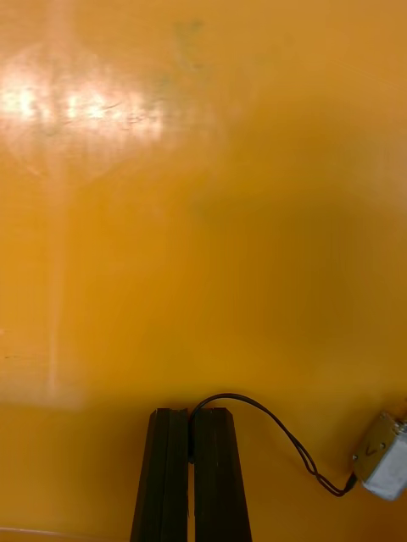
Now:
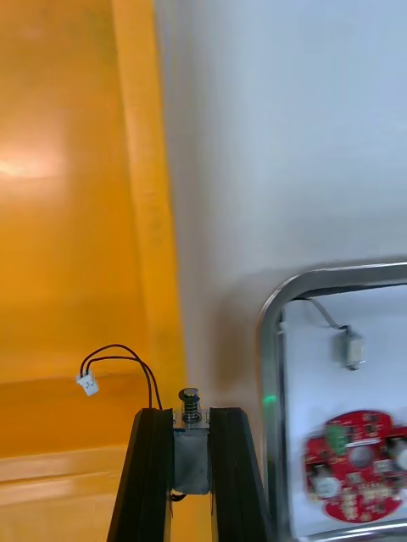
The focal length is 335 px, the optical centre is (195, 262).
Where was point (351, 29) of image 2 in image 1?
out of view
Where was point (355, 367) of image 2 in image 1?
out of view
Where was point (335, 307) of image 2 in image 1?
out of view
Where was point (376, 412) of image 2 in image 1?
out of view
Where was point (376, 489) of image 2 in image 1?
out of view
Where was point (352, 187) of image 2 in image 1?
out of view
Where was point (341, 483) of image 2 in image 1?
out of view
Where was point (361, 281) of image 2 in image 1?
out of view
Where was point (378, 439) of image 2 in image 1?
out of view
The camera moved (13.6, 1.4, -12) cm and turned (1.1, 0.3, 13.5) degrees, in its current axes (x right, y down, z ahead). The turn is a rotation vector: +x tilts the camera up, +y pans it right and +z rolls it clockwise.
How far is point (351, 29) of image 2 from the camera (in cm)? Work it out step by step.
In image 1: out of view, so can't triangulate
Depth ≈ 19.6 cm
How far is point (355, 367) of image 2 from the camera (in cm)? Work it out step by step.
In image 1: out of view, so can't triangulate
Depth ≈ 24.1 cm
